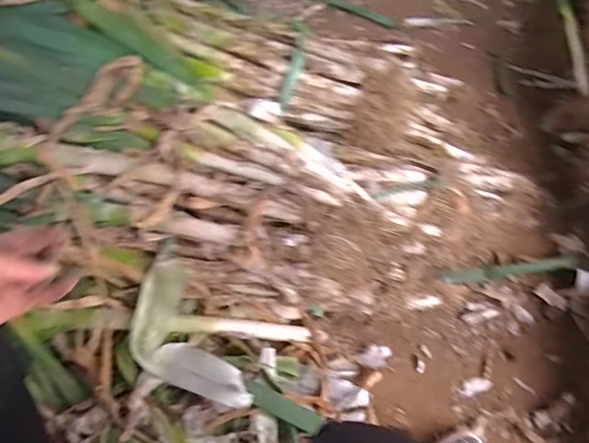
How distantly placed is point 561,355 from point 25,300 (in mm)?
786

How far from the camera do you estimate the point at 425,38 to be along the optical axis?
1.117 m

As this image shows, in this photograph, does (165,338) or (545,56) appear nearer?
(165,338)

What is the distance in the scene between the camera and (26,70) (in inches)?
28.05

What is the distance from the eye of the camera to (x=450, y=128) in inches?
35.58

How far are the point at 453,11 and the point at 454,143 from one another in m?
0.431

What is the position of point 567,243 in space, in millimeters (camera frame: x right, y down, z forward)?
(480, 38, 820)

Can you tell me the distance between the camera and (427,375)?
0.765 metres

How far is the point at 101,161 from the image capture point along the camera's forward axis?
67.4 cm

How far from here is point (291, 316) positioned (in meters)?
0.752

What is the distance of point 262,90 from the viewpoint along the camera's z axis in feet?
2.486

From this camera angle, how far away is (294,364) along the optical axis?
76.5 centimetres

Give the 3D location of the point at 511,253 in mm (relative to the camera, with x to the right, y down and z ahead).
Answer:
(399, 59, 856)

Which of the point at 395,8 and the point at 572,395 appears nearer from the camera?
the point at 572,395

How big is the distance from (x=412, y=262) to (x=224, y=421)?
37.5cm

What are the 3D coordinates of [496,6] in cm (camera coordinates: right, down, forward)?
(49.3, -52.5, 113.3)

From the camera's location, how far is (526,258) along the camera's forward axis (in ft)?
2.779

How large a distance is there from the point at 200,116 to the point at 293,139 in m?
0.148

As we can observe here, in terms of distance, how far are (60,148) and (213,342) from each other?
37.7cm

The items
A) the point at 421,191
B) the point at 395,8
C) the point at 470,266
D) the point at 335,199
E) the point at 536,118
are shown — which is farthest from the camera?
the point at 395,8

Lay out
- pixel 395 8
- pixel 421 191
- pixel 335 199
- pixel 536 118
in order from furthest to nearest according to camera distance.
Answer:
pixel 395 8 → pixel 536 118 → pixel 421 191 → pixel 335 199

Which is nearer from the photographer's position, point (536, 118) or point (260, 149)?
point (260, 149)

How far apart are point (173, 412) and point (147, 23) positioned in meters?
0.602
